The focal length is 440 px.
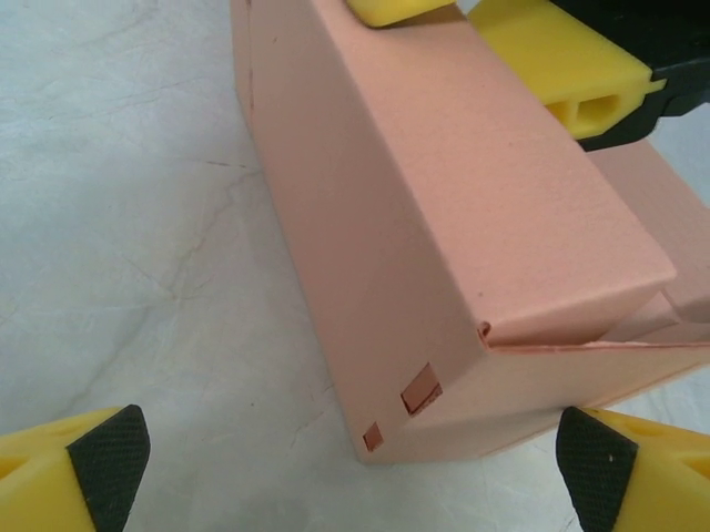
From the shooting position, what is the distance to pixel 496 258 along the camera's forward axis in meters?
0.065

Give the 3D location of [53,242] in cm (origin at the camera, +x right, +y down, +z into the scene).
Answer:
(-11.1, -1.0, 16.2)

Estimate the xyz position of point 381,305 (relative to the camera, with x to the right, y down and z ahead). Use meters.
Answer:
(0.007, 0.008, 0.093)

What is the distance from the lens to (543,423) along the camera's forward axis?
4.47 inches

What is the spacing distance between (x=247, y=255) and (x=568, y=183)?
127 millimetres

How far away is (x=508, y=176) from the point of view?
7.3 cm

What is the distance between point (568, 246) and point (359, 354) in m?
0.063

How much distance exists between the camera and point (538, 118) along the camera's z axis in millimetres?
82

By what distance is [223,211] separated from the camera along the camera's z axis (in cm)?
18.3

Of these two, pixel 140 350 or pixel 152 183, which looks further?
pixel 152 183

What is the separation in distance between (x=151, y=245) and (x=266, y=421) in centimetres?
8.2

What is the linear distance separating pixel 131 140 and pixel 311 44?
0.130 meters

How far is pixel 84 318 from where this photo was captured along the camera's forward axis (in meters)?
0.149

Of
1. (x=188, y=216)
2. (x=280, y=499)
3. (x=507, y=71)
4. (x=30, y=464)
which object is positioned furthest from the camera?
(x=188, y=216)

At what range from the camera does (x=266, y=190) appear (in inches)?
7.58

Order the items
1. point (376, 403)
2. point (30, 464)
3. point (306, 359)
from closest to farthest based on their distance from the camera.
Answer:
point (30, 464) < point (376, 403) < point (306, 359)

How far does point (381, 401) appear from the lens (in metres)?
0.107

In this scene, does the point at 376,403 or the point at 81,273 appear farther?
the point at 81,273

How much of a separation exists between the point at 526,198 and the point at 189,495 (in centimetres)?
12.3

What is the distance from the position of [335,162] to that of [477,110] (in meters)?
0.034

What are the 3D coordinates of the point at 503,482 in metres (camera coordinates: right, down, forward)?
(0.052, 0.072, 0.144)

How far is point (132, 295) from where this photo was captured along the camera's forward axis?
0.514 feet
